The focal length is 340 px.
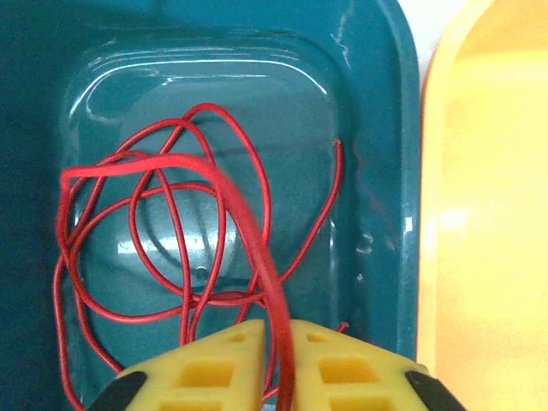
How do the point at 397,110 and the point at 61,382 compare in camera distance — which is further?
the point at 61,382

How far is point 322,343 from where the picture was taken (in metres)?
0.075

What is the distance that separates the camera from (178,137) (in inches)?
6.51

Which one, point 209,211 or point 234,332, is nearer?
point 234,332

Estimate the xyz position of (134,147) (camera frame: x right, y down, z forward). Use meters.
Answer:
(-0.070, -0.031, 0.167)

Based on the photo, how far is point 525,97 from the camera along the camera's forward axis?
154mm

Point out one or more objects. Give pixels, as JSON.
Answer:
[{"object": "red cable", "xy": [265, 274]}]

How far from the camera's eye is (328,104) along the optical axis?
15.7cm

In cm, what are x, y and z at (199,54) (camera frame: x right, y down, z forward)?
(-3.5, -7.3, 15.8)

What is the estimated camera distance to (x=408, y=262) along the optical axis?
101mm

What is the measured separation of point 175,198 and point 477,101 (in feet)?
0.495

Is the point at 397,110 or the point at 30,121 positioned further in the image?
the point at 30,121

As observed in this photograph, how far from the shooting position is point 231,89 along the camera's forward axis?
0.532 feet

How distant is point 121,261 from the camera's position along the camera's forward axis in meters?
0.170

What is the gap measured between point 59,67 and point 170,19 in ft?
0.190

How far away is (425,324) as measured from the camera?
0.102 meters

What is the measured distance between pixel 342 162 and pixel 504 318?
0.110 metres

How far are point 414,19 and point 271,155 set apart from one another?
0.094 meters
